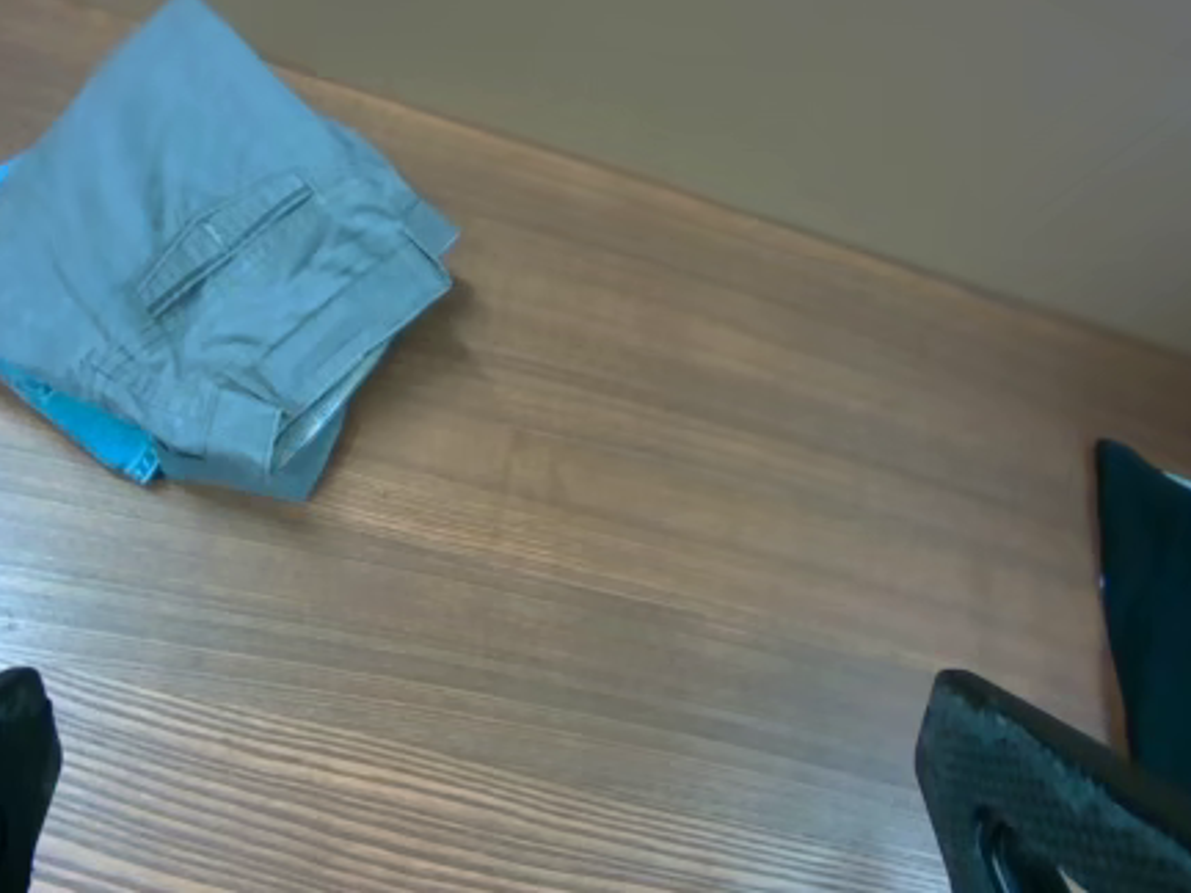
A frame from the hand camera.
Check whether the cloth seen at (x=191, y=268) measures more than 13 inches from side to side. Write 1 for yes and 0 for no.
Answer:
0
